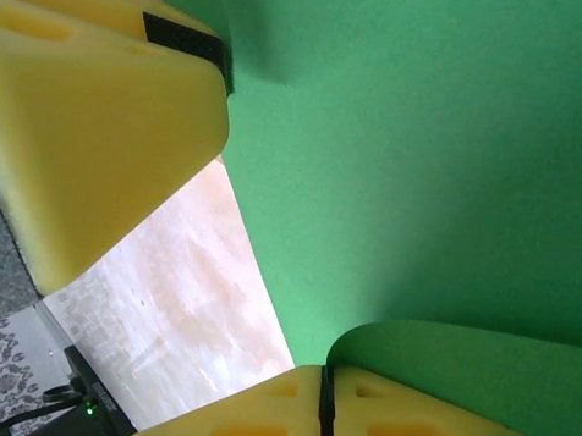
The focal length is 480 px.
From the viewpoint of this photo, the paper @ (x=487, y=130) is 6.1 cm away.
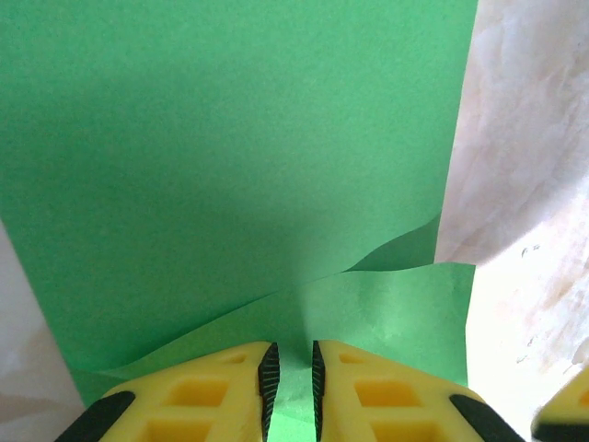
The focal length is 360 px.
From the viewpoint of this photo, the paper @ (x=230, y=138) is 6.8 cm away.
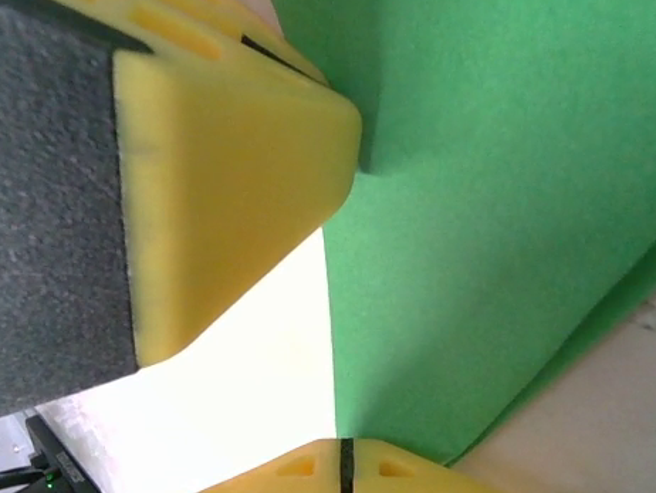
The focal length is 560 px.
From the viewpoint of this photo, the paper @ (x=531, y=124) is 6.3 cm away.
